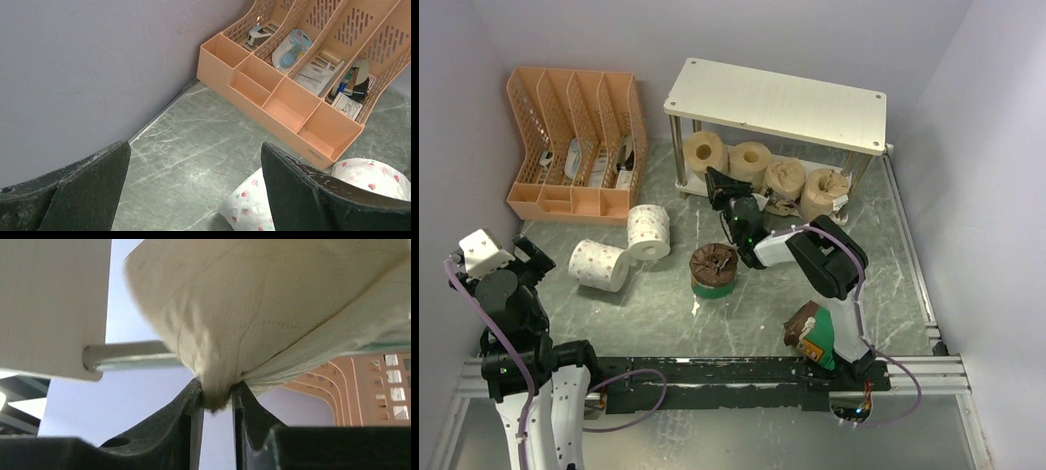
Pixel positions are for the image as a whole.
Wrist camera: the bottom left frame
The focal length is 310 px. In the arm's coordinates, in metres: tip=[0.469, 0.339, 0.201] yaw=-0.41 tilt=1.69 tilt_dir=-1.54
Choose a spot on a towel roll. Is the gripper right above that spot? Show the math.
Towel roll: pixel (272, 282)
Spot straight below the gripper: (273, 382)
Offset right in the picture ≈ -0.024 m
Offset up in the picture ≈ -0.039 m, after correcting for the viewing angle (in raw pixels, the point is above the landing spot)
Picture right, in the arm's axes = (cos(yaw), sin(yaw)) = (cos(-0.41), sin(-0.41)) = (0.917, -0.399)
Picture up, in the arm's axes = (-sin(yaw), cos(yaw)) = (0.399, 0.917)
Move = offset right × picture right + offset up × picture up = -0.024 × (0.917, -0.399) + (-0.039) × (0.399, 0.917) = (-0.038, -0.026) m
Target = tip + move = (0.469, 0.339) + (-0.038, -0.026) = (0.431, 0.313) m
Distance to move = √((-0.038)² + (-0.026)²) = 0.046 m
Lined up (within 0.02 m)? 0.046 ≥ 0.02, so no
